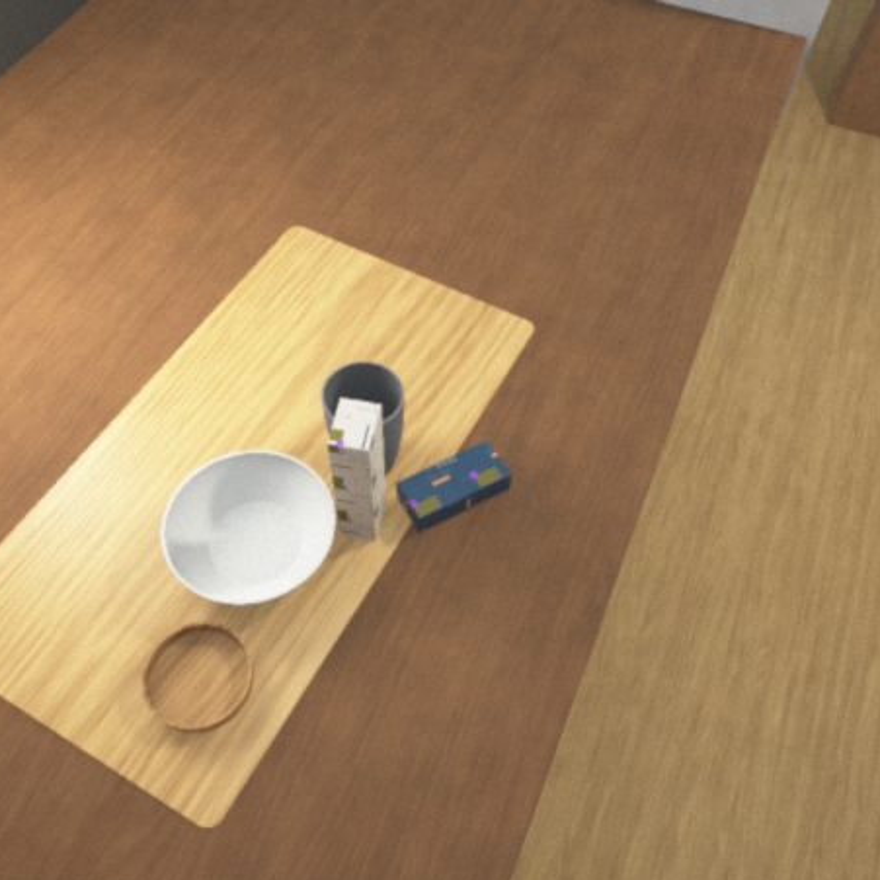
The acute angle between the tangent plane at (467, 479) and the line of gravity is 90°.
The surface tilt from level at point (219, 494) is 41°.
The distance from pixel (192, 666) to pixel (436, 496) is 10.9 inches.
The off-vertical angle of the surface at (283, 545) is 90°.
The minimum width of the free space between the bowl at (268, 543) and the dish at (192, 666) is 0.8 inches.
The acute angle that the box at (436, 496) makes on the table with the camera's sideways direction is 30°.
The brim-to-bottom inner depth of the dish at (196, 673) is 0.6 inches.
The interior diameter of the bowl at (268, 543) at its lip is 6.2 inches.
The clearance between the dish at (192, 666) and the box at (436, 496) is 7.8 inches.
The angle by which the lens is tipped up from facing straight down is 33°.
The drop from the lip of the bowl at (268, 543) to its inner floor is 1.6 inches.
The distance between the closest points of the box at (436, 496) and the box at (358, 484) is 0.4 inches.
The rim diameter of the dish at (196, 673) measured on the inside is 3.6 inches.
